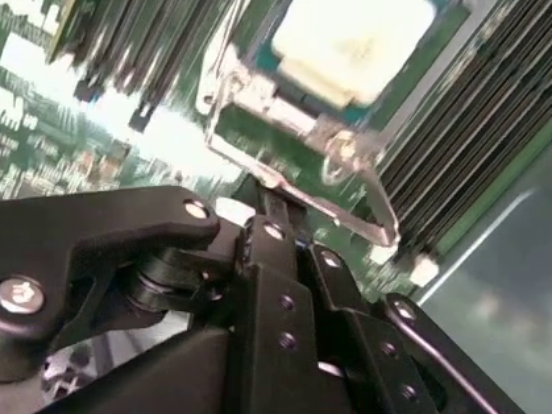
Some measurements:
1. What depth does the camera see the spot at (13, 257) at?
2.8 inches
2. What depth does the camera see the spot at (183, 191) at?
4.7 inches
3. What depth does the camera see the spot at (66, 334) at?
3.6 inches
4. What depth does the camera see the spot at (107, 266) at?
3.8 inches
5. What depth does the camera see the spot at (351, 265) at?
9.1 inches
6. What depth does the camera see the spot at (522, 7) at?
7.3 inches
